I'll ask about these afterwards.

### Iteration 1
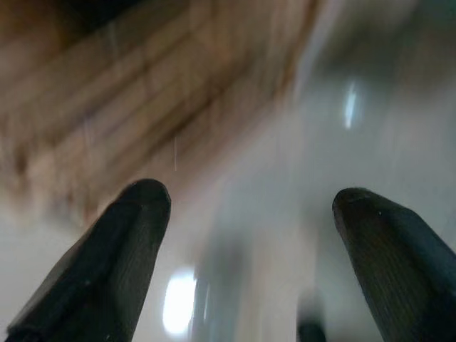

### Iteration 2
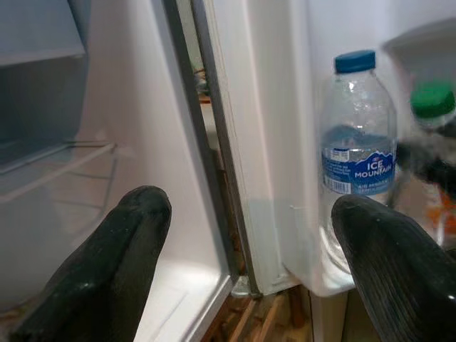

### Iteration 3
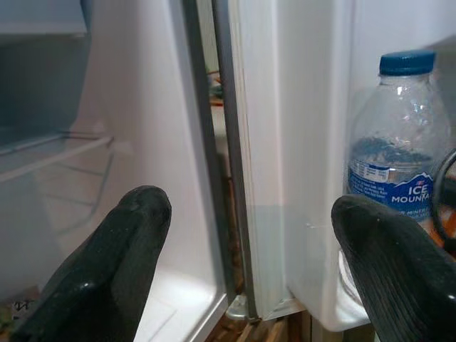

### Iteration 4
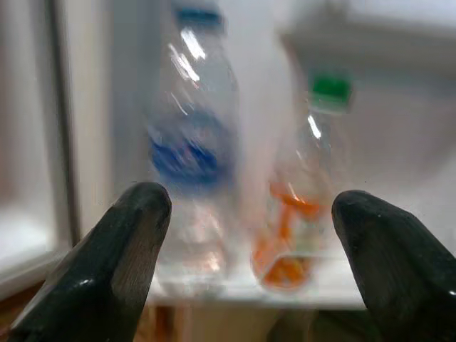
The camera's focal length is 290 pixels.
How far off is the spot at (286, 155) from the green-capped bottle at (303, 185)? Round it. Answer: 3 cm
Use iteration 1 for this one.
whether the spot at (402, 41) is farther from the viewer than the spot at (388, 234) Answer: Yes
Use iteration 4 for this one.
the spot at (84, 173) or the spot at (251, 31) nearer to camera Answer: The spot at (251, 31)
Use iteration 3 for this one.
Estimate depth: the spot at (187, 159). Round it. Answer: 27 cm
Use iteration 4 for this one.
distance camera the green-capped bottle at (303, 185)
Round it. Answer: 23 cm
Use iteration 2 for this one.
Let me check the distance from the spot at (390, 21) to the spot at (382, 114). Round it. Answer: 9 cm
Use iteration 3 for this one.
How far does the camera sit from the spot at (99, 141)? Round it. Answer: 32 cm
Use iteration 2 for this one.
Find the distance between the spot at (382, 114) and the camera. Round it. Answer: 22 cm
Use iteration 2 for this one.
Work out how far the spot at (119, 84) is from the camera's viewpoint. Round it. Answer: 30 cm
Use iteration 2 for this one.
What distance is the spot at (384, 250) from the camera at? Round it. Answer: 7 cm
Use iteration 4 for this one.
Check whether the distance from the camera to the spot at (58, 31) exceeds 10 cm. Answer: Yes
